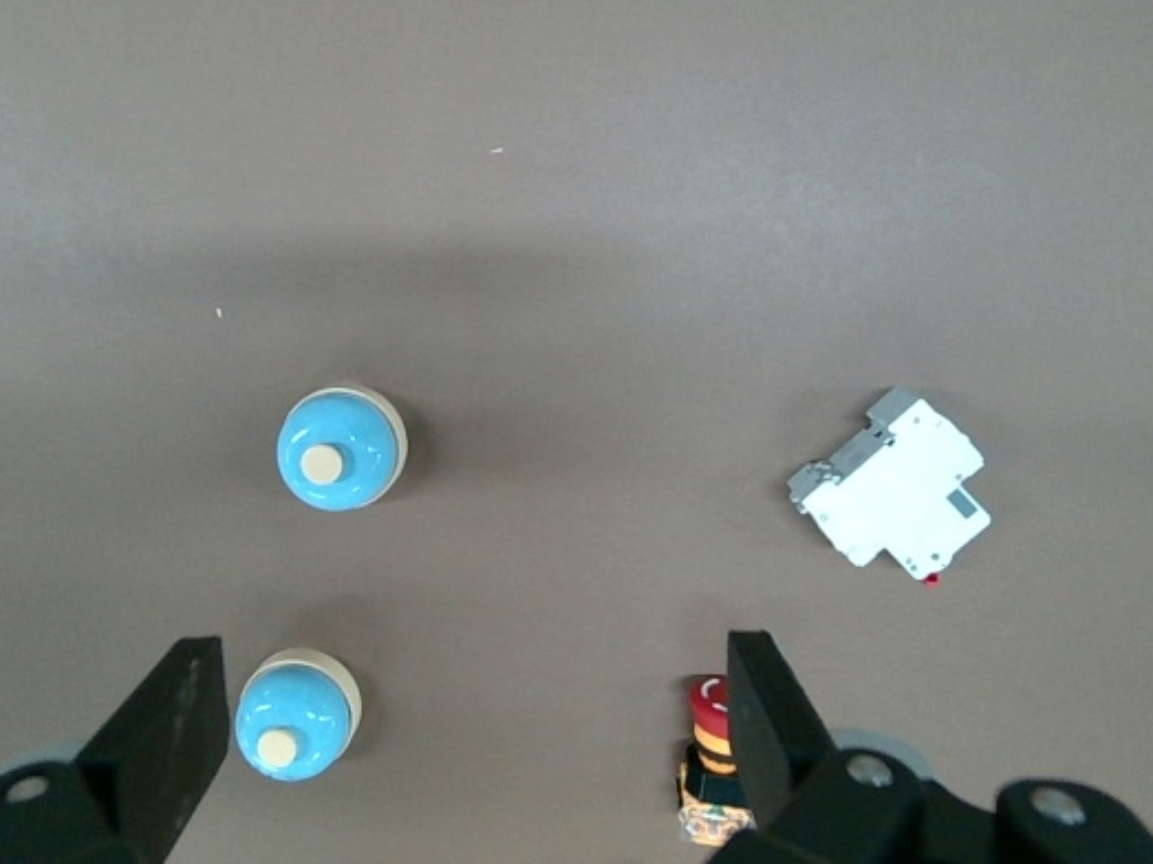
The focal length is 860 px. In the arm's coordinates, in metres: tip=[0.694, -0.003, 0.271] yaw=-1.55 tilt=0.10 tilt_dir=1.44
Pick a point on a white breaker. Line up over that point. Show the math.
White breaker: at (891, 494)
Going straight down, the gripper lands at: (560, 402)
Gap right in the image ≈ 0.155 m
Gap up in the image ≈ -0.036 m
Image right, in the arm's axes = (cos(yaw), sin(yaw)) = (cos(-1.55), sin(-1.55)) = (0.021, -1.000)
Image up, in the arm's axes = (-sin(yaw), cos(yaw)) = (1.000, 0.021)
Move = gap right × image right + gap up × image up = 0.155 × (0.021, -1.000) + (-0.036) × (1.000, 0.021) = (-0.033, -0.156) m
New position = tip + move = (0.694, -0.003) + (-0.033, -0.156) = (0.661, -0.159) m
Distance to move = √((-0.033)² + (-0.156)²) = 0.159 m
Lined up already (within 0.02 m)? 0.159 ≥ 0.02, so no
